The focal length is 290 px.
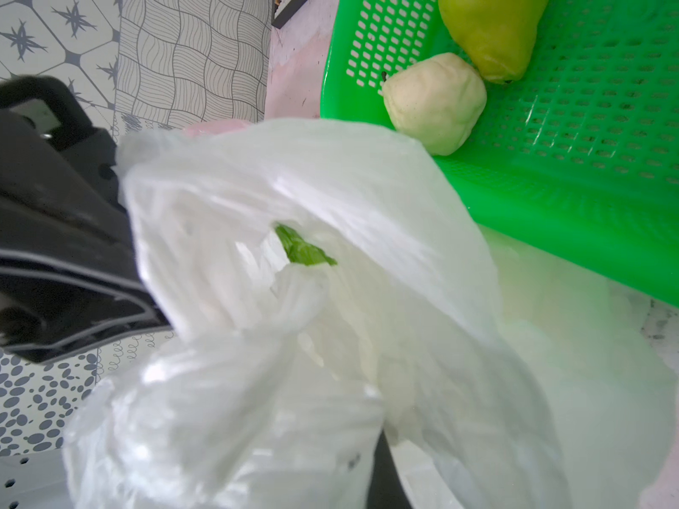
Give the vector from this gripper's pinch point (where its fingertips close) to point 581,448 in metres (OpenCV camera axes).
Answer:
(0.153, 0.069, 0.085)

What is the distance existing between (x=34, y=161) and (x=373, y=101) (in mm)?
254

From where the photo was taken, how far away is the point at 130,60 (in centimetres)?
52.5

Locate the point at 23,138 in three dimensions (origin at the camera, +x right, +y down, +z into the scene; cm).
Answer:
(-8.5, -2.9, 8.0)

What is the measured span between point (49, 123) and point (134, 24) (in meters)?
0.587

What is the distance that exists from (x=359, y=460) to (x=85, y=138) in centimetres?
15.4

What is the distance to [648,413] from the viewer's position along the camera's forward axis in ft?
0.514

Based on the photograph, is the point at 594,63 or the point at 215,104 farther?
the point at 215,104

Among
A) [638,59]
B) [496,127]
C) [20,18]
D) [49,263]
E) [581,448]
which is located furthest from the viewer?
[20,18]

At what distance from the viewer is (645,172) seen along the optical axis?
0.519 feet

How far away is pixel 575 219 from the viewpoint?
0.116 m

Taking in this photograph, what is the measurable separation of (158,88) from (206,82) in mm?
90

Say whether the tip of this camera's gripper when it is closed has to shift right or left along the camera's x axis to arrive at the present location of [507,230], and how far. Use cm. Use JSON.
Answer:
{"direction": "right", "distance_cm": 7.5}

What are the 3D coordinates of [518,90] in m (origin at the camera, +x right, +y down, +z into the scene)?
(0.139, -0.118, 0.212)

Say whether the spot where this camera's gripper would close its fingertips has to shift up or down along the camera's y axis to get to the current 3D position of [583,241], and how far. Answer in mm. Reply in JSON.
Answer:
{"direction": "up", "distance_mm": 54}

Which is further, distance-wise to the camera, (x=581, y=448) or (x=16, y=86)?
(x=581, y=448)

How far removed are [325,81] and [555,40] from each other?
7.10 inches

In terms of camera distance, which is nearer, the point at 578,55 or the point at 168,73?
the point at 578,55

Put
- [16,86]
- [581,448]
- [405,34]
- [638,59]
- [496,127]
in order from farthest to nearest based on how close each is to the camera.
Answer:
[405,34], [496,127], [581,448], [638,59], [16,86]

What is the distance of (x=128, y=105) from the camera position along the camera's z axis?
1.746 ft

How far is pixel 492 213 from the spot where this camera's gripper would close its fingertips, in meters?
0.107

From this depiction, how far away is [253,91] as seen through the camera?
2.160 feet

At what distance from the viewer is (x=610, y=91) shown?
0.562 feet

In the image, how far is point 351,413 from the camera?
0.231ft

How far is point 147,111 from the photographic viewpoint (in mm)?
550

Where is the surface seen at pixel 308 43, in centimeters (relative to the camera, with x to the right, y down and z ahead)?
(-5.2, -33.4, 47.9)

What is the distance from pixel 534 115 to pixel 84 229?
0.859 feet
